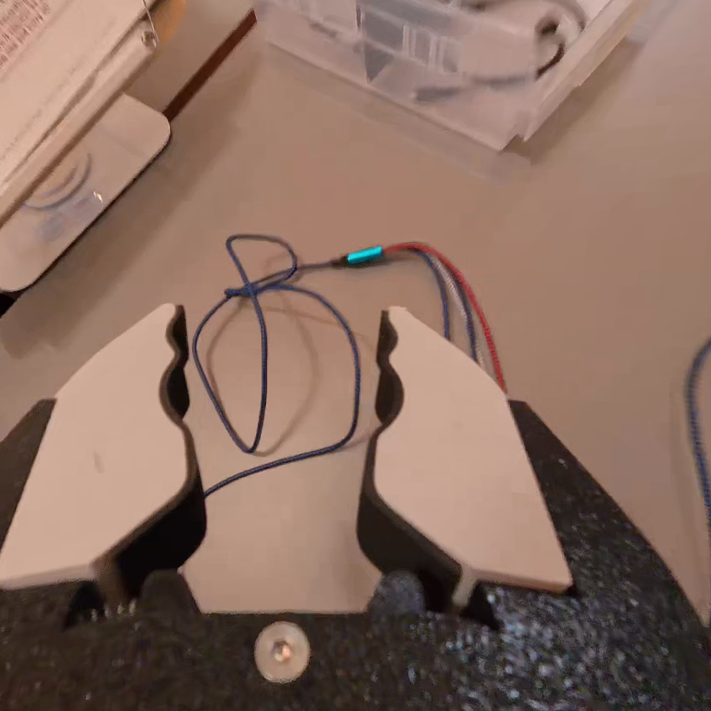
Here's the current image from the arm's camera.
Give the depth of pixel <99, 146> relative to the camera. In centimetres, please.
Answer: 40.5 cm
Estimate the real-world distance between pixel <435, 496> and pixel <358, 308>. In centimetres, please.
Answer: 26.7 cm
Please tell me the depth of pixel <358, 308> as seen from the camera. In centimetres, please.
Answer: 33.5 cm
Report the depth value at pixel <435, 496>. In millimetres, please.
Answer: 74 mm
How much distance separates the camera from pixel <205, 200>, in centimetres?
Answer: 37.9 cm
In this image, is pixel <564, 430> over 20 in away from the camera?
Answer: nope
